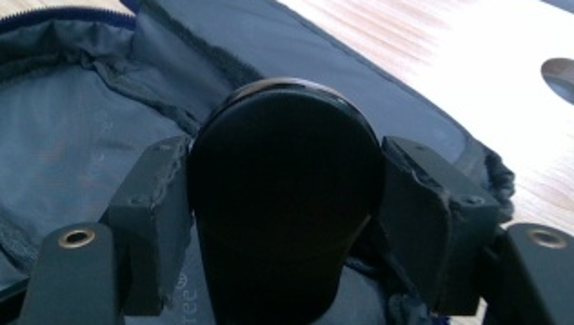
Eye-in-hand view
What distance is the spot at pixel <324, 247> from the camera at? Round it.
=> About 10 cm.
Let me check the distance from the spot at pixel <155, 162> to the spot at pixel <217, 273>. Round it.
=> Somewhere around 4 cm.
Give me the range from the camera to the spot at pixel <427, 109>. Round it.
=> Looks like 20 cm.
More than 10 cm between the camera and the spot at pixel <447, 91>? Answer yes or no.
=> yes
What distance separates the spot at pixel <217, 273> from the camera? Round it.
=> 10 cm or so.
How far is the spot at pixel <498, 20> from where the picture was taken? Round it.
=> Maybe 30 cm.
